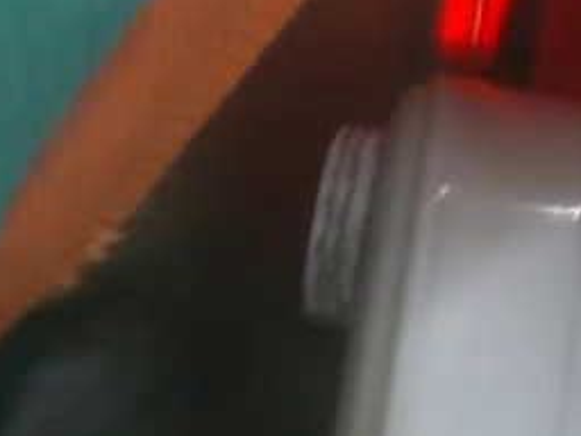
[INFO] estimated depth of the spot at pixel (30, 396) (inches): 2.7
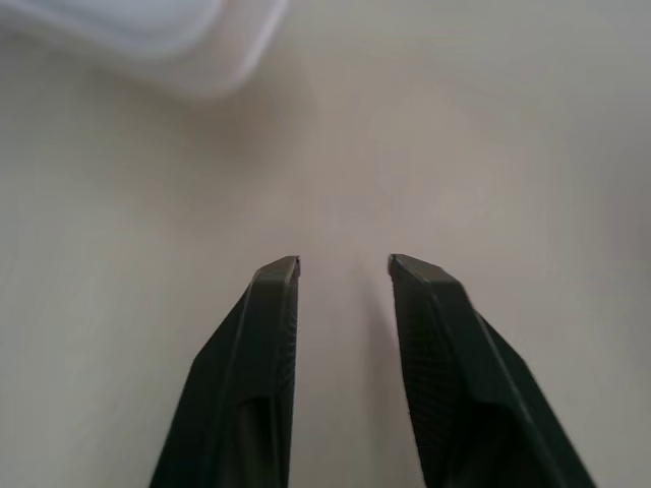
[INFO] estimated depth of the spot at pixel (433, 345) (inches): 2.6
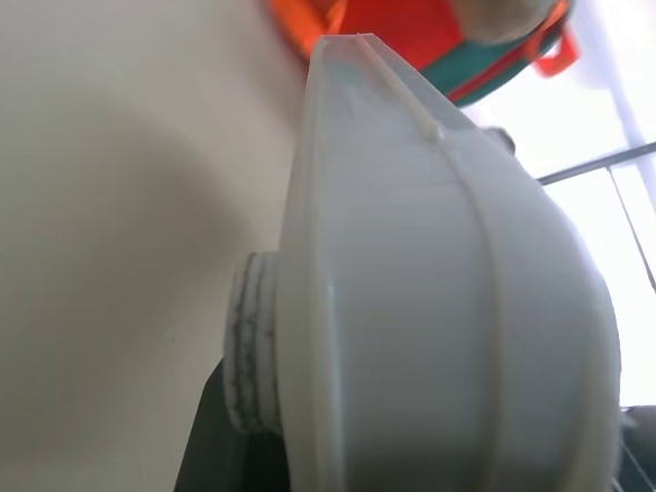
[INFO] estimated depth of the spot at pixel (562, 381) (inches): 2.1
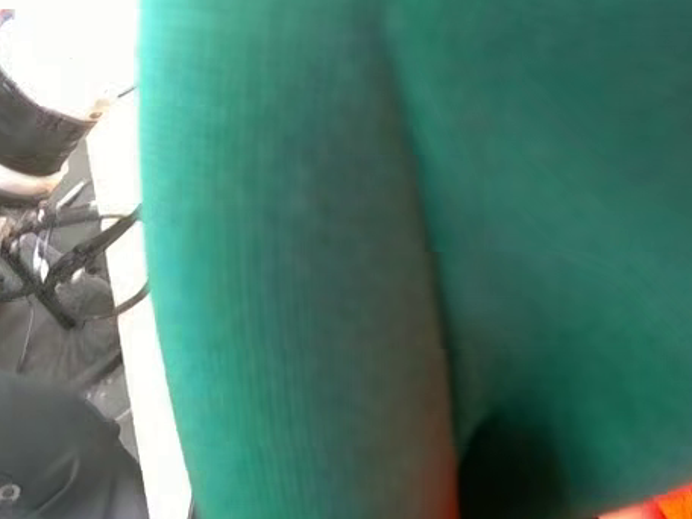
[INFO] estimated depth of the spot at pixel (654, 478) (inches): 2.6
